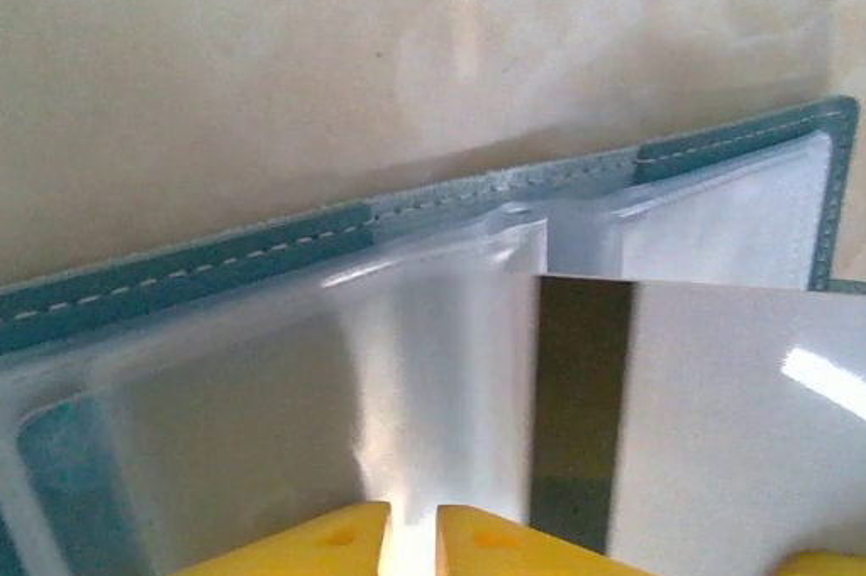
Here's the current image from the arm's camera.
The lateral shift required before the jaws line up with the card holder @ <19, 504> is four centimetres to the left.
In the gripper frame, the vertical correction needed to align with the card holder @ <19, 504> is two centimetres up.
